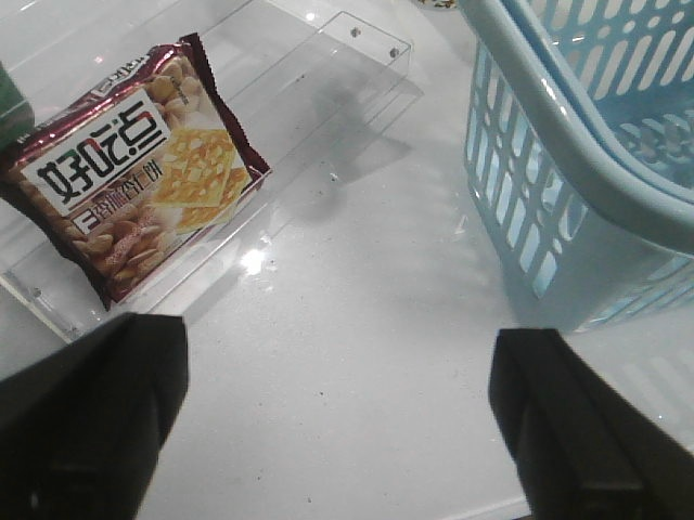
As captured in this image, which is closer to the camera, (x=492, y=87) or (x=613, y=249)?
(x=613, y=249)

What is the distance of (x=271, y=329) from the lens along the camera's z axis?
1.177 ft

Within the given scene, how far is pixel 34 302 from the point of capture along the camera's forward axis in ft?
1.212

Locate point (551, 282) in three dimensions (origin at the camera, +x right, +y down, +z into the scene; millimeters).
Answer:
(119, 27, 311)

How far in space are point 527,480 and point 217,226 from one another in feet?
1.074

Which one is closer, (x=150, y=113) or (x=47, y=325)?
(x=150, y=113)

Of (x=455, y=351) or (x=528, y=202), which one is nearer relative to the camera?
(x=528, y=202)

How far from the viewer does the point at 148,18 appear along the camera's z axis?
532 millimetres

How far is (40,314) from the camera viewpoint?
0.349 m

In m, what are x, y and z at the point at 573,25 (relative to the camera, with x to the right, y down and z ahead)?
(0.158, -0.148, 0.377)

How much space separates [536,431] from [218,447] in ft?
0.904

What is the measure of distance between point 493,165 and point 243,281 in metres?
0.190

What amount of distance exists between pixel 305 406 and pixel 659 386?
0.221m

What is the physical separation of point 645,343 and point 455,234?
14.2 centimetres

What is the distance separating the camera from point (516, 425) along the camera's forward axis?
3.73 inches

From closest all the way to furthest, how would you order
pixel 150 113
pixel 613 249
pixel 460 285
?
1. pixel 613 249
2. pixel 150 113
3. pixel 460 285

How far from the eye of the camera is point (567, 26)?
1.235 feet

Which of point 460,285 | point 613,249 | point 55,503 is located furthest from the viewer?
point 460,285

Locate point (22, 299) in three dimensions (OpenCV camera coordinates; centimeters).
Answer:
(-22.0, 4.3, 36.3)

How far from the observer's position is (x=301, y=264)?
1.262 feet

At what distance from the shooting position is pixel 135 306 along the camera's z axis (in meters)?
0.367

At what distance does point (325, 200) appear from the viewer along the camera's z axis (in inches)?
16.30

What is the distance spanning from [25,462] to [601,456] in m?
0.075
